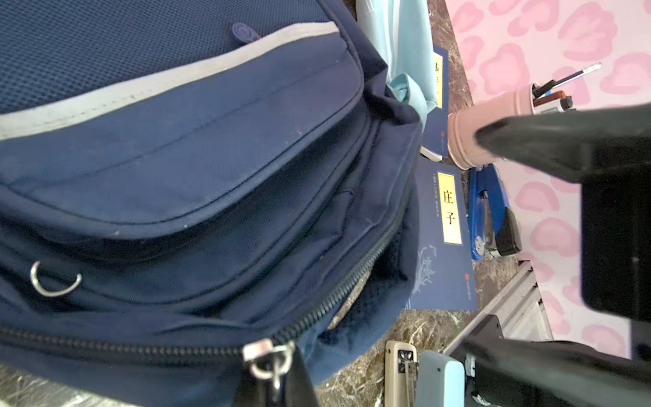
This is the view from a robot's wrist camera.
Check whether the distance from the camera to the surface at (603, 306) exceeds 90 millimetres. Yep.
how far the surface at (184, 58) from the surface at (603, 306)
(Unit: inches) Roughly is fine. Straight line: 8 inches.
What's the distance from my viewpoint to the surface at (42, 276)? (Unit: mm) The surface at (42, 276) sits about 83 millimetres away.
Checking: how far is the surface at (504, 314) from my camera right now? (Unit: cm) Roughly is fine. Maybe 57 centimetres.
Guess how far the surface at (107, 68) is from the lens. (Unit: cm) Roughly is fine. About 10 centimetres from the camera.
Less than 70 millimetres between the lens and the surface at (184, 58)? Nope.
